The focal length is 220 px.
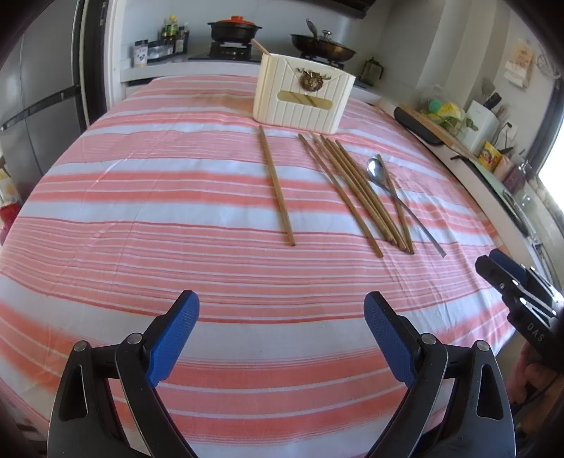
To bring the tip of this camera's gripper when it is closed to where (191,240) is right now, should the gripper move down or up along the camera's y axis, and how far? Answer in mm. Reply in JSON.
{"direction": "up", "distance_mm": 29}

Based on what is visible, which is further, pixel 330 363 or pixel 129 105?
pixel 129 105

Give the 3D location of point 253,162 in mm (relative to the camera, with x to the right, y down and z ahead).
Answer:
(-33, -87, 259)

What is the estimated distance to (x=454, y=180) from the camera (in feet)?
1.42

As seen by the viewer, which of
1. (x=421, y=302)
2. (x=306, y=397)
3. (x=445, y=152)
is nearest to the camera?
(x=306, y=397)

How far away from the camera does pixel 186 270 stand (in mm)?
151

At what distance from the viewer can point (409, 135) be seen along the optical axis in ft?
1.90

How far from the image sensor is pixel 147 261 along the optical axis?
14.6 cm

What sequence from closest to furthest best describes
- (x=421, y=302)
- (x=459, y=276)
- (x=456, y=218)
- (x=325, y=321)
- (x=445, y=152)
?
1. (x=325, y=321)
2. (x=421, y=302)
3. (x=459, y=276)
4. (x=456, y=218)
5. (x=445, y=152)

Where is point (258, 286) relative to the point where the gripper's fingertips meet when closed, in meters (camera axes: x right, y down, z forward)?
(-0.016, 0.004, 0.024)

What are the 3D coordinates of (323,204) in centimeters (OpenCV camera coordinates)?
(4.7, -3.1, 23.0)

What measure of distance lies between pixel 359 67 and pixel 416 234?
4.478 feet

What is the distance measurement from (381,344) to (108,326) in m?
0.17

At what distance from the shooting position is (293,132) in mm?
340

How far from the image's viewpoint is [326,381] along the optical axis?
11.5cm

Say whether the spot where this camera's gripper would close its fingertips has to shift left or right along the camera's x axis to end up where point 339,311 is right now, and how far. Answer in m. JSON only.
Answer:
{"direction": "right", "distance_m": 0.045}

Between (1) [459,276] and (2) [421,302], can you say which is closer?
(2) [421,302]

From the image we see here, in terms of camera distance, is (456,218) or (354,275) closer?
(354,275)

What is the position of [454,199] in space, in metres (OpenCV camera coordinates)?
(0.376, -0.072, 0.353)

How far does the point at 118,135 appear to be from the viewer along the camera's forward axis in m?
0.26

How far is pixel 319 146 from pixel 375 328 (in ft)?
0.97

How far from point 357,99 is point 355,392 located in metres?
0.92

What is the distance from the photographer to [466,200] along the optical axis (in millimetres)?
373

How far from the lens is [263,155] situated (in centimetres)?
27.5

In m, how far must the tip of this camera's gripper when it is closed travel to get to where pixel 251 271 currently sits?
0.04

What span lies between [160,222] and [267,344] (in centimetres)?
13.5
